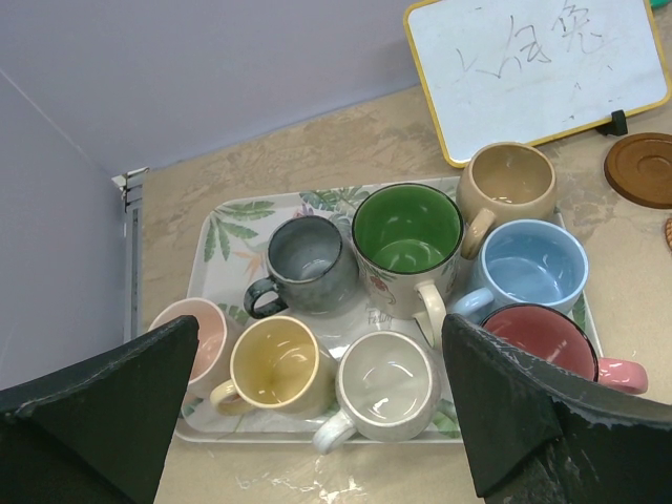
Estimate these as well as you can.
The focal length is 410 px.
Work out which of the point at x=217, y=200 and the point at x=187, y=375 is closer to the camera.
The point at x=187, y=375
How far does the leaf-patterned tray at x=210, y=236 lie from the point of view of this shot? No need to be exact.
56 cm
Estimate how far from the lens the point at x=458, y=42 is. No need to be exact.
50 cm
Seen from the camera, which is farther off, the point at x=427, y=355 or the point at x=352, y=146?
The point at x=352, y=146
